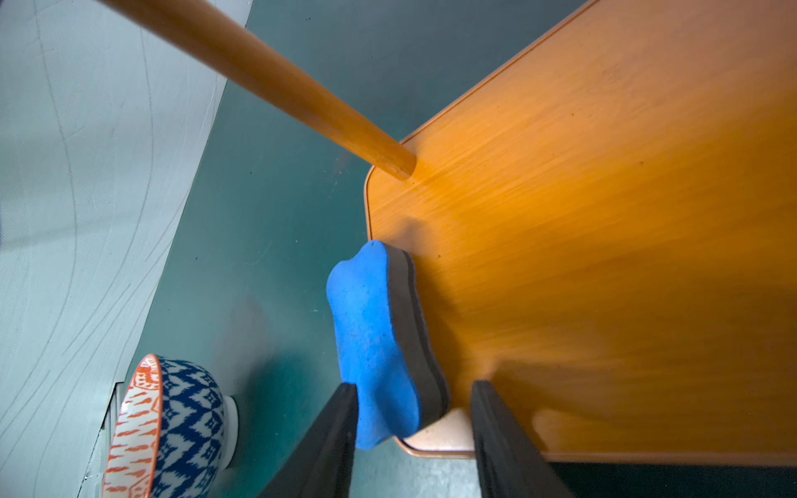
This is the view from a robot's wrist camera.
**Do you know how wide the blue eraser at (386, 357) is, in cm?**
4 cm

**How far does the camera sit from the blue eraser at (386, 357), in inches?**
4 in

